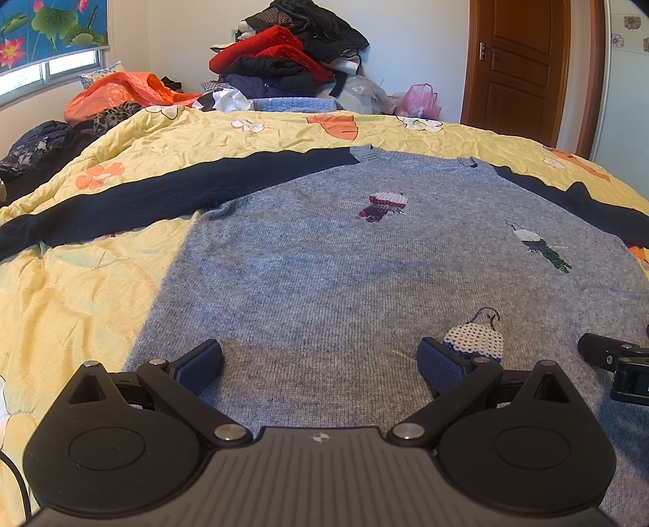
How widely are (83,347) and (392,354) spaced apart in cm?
18.3

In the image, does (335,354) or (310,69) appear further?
(310,69)

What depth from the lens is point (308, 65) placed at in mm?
1428

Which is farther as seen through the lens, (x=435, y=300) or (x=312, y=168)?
(x=312, y=168)

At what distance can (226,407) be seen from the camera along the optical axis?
0.122 meters

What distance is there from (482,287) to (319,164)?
241 mm

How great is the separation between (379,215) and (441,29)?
2.377m

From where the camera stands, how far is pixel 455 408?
0.067m

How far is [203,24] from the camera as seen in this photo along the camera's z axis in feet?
5.777

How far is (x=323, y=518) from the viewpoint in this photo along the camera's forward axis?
38 millimetres

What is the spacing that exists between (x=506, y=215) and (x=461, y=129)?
15.78 inches

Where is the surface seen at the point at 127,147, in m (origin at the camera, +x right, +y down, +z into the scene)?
(-0.377, -0.245, 0.471)

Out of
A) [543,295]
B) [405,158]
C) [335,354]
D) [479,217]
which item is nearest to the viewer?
[335,354]

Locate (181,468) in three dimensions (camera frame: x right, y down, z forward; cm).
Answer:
(-2.7, 3.8, 4.5)

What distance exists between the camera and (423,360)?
0.425ft

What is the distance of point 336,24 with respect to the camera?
1.536m

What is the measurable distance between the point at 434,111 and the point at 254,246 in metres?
2.090

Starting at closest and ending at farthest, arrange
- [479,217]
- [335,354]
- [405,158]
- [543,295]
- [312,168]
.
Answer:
[335,354]
[543,295]
[479,217]
[312,168]
[405,158]

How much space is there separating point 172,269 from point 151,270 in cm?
2.5

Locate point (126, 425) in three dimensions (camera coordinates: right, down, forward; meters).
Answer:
(-0.045, 0.036, 0.054)

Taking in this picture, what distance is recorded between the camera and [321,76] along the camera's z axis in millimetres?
1521

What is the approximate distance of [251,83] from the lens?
136.2 cm

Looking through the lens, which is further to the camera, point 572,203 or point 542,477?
point 572,203
